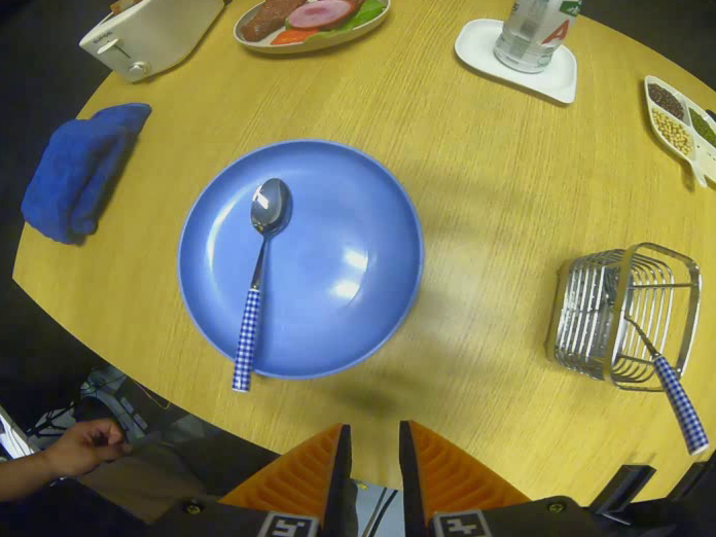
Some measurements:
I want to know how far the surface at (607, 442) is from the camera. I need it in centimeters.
21.8 centimeters.
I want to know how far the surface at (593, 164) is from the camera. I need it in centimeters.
26.0 centimeters.
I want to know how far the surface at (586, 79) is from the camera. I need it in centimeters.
27.2 centimeters.
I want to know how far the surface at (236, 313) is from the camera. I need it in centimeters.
27.0 centimeters.
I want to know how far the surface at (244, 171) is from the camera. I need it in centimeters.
27.0 centimeters.
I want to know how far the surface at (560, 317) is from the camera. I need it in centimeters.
22.7 centimeters.
